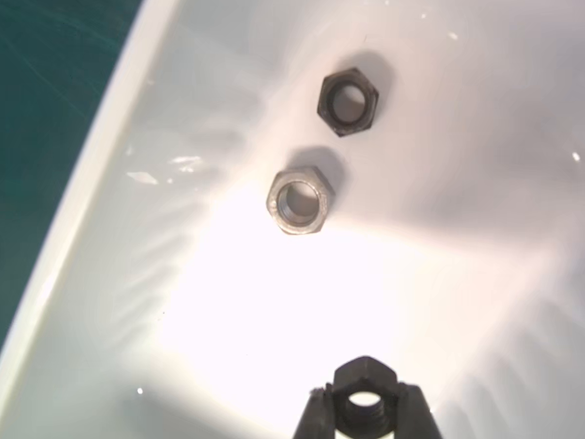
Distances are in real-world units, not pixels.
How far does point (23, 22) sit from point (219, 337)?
0.139m

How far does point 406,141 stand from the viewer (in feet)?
0.409

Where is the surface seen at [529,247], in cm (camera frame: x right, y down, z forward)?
(10.0, 1.1, 12.3)

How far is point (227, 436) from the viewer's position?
0.557 ft

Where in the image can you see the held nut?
(362, 406)

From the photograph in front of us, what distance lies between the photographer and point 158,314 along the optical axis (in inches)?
6.39

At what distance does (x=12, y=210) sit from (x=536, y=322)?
23.3 cm

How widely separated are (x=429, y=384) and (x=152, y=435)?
5.34 inches

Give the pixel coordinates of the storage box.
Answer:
(84, 229)

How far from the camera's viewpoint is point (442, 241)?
131 mm

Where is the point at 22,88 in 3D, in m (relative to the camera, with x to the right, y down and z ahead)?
(-0.105, -0.048, 0.156)

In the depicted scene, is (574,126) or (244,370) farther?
(244,370)

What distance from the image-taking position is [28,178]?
0.536 feet

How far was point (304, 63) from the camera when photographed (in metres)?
0.125

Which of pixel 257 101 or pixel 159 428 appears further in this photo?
pixel 159 428

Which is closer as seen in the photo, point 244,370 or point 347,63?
point 347,63

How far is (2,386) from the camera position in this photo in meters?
0.109

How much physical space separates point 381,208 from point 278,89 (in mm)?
58

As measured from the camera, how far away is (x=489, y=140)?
11.8cm
